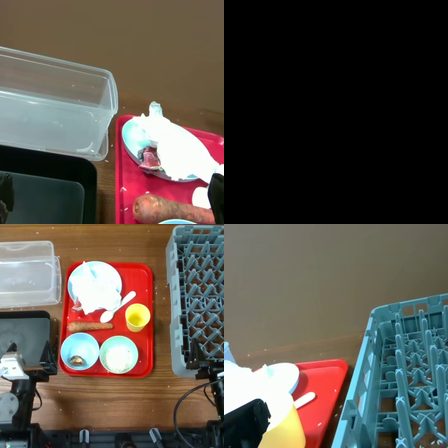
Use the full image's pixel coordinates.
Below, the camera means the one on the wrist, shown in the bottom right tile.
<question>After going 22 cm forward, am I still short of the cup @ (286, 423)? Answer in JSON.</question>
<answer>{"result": false}</answer>
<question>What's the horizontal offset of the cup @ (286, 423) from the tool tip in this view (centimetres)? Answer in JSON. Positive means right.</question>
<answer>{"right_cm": -9.6}</answer>
